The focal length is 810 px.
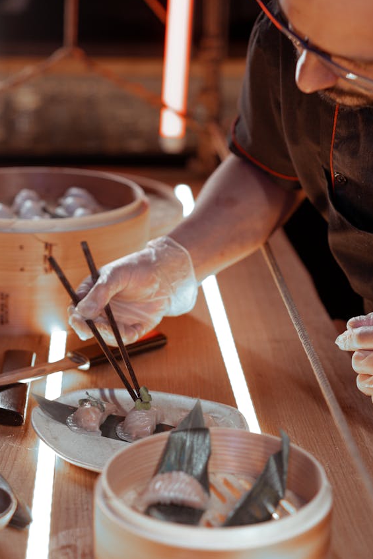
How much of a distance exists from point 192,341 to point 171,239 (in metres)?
0.25

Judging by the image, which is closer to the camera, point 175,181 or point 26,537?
point 26,537

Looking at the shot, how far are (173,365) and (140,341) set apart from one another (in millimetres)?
115

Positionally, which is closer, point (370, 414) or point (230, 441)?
point (230, 441)

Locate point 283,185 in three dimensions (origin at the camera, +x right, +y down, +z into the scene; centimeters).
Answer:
(24, -24, 205)

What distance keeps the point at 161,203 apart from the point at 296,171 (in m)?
0.72

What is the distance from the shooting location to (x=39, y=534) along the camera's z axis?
1176 mm

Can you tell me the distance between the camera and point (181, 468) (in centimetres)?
115

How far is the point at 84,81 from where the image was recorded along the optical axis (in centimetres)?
622

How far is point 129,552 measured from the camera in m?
1.00

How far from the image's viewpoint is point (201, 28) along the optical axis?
20.0ft

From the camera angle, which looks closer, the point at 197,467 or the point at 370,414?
the point at 197,467

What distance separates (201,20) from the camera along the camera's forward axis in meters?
5.96

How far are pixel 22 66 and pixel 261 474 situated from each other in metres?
5.25

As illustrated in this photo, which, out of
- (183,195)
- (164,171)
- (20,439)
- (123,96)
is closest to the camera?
(20,439)

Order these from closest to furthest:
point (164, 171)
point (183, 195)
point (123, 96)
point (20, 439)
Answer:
1. point (20, 439)
2. point (183, 195)
3. point (164, 171)
4. point (123, 96)

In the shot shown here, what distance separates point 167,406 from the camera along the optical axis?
1509 millimetres

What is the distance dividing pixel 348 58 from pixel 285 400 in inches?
26.7

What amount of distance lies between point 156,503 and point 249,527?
7.1 inches

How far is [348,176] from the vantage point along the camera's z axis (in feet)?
5.88

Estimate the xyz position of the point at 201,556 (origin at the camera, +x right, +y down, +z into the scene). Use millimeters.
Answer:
(17, 327, 958)

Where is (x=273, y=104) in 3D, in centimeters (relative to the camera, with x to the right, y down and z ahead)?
(21, -42, 194)

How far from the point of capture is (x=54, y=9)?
5.90 metres
